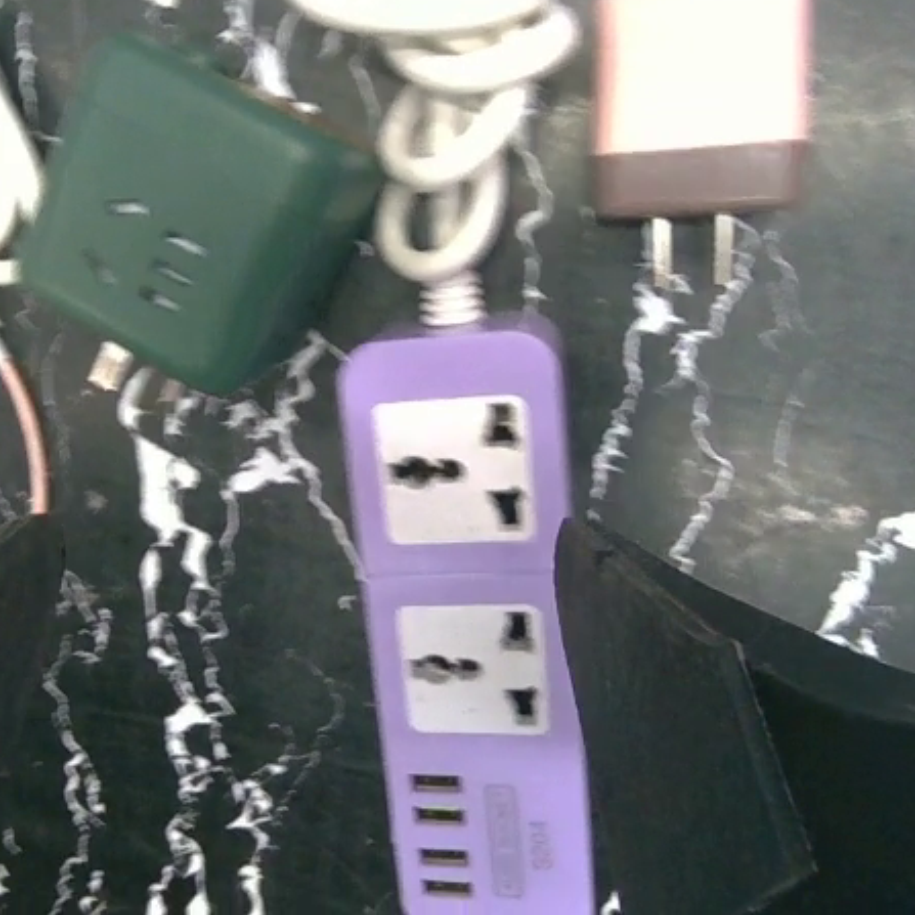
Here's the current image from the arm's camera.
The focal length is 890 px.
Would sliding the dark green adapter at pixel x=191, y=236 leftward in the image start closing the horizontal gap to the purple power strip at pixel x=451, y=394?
no
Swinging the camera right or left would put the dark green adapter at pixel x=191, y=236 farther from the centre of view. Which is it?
right
